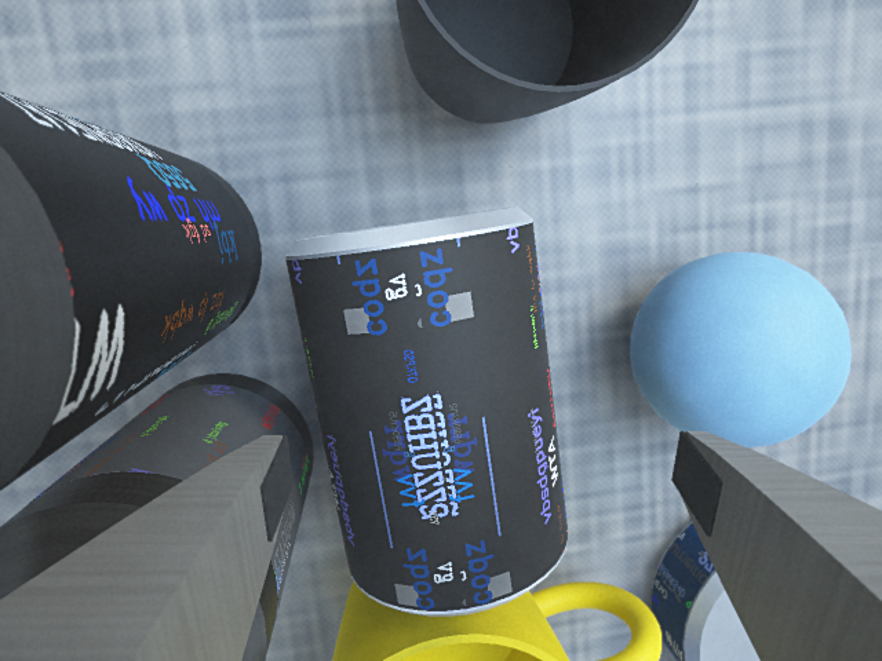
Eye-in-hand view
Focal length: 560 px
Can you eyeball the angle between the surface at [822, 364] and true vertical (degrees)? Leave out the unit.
80
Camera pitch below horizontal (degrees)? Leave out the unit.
77
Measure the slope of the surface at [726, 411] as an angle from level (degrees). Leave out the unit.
39
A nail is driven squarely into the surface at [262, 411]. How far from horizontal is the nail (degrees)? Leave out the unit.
0
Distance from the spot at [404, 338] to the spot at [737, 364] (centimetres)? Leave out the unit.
9.9
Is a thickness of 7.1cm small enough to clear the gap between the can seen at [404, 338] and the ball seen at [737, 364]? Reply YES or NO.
NO
